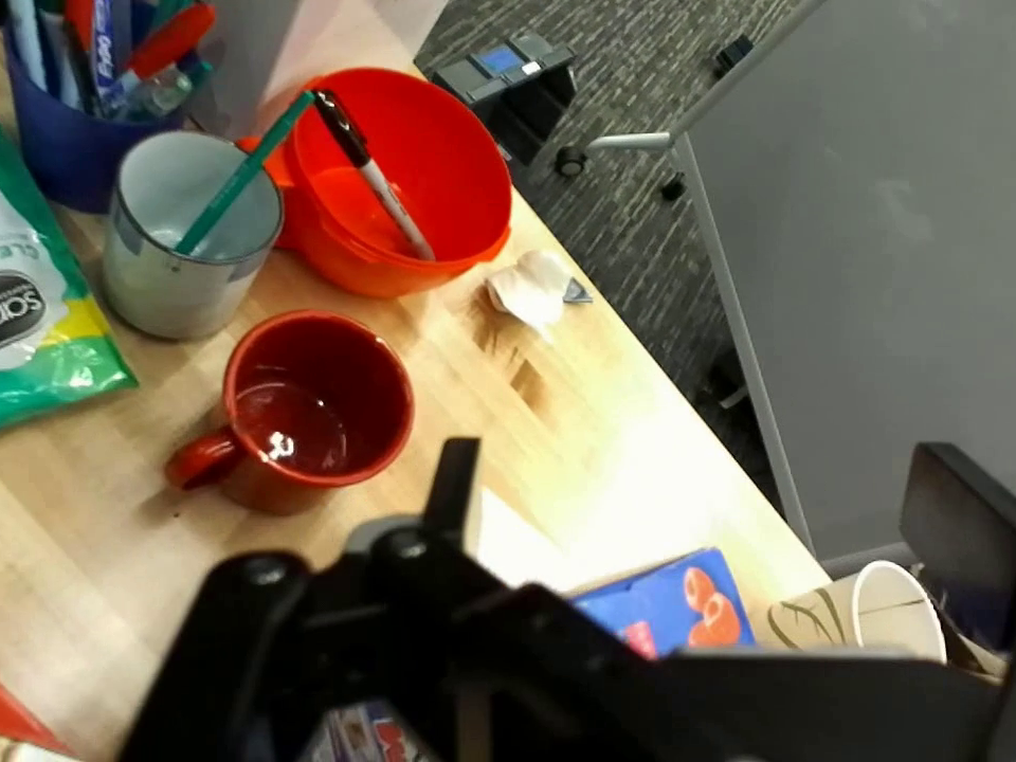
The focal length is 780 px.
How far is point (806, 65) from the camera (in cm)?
174.9
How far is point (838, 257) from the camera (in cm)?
169.0
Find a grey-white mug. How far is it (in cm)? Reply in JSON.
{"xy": [179, 275], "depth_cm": 36.1}
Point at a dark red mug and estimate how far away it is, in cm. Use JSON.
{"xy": [314, 414], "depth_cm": 44.6}
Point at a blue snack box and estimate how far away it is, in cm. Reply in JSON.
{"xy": [665, 604], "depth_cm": 21.8}
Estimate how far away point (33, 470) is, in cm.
36.8
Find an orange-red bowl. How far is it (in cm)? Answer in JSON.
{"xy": [469, 180], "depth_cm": 51.0}
